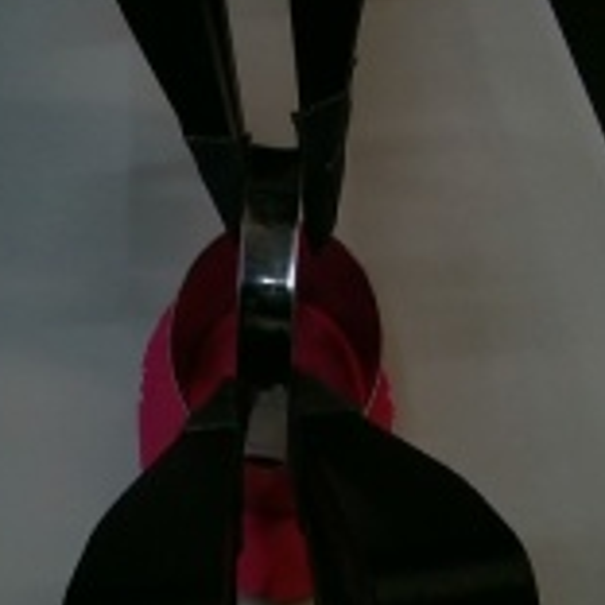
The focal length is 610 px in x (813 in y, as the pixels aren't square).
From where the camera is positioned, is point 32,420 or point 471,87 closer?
point 32,420

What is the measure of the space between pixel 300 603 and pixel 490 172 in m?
0.145

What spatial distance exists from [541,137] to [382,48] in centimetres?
7.0

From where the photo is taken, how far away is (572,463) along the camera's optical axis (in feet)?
0.653

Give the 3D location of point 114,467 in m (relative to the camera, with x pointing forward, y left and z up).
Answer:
(0.185, 0.059, -0.039)

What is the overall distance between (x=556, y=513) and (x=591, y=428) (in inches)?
1.07

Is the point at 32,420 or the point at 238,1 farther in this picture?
the point at 238,1

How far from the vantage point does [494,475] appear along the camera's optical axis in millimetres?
195

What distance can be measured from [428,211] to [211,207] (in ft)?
0.266

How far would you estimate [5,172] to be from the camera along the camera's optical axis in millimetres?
222

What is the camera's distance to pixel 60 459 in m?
0.184

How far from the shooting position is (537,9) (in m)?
0.280

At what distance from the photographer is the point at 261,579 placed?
0.518 feet

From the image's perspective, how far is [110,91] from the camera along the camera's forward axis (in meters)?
0.242

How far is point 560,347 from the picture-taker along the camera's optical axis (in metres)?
0.215

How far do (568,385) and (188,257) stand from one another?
0.134m

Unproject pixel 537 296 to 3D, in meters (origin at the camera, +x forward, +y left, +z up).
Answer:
(0.222, -0.083, 0.001)

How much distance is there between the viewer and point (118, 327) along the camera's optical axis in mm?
202

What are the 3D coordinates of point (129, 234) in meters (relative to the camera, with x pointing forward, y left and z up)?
(0.217, 0.063, 0.019)

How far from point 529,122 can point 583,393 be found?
9.0 cm
